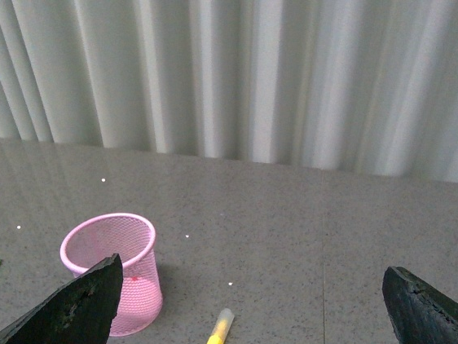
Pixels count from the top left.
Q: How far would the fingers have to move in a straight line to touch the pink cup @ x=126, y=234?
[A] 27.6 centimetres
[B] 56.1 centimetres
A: A
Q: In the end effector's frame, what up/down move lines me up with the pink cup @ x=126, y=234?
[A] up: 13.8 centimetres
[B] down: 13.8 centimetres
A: B
